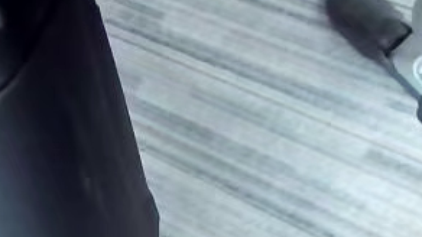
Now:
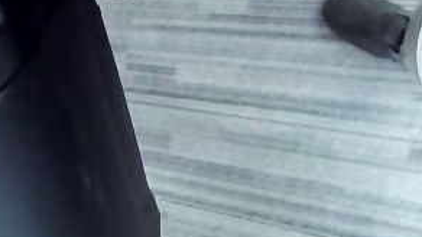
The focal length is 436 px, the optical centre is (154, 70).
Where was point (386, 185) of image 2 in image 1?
[336, 176]
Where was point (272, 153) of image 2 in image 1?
[237, 121]
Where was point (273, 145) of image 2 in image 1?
[241, 113]
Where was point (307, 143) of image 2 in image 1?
[273, 119]
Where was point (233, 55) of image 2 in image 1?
[227, 16]
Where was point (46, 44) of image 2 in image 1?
on the gripper
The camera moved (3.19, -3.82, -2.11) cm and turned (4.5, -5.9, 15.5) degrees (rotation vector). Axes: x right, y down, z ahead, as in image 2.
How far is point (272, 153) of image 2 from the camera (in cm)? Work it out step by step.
In image 1: (237, 121)
Lens distortion: small
Without the rotation = (237, 121) rotated by (-4.5, 5.9, -15.5) degrees = (301, 126)
Shift in x = 301 − 272 = 29 px
Pixels from centre = 301 − 154 = 147 px
Depth = (focal length × move right − pixels from centre × move ahead) ÷ shift = (436 × 3.19 − 147 × (-2.11)) ÷ 29 = (1390.84 − (-310.17)) ÷ 29 = 1701.01 ÷ 29 = 58.7 cm
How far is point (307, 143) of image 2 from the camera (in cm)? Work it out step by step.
In image 1: (273, 119)
Lens distortion: small
Without the rotation = (273, 119) rotated by (-4.5, 5.9, -15.5) degrees = (338, 115)
Shift in x = 338 − 307 = 31 px
Pixels from centre = 338 − 154 = 184 px
Depth = (focal length × move right − pixels from centre × move ahead) ÷ shift = (436 × 3.19 − 184 × (-2.11)) ÷ 31 = (1390.84 − (-388.24)) ÷ 31 = 1779.08 ÷ 31 = 57.4 cm
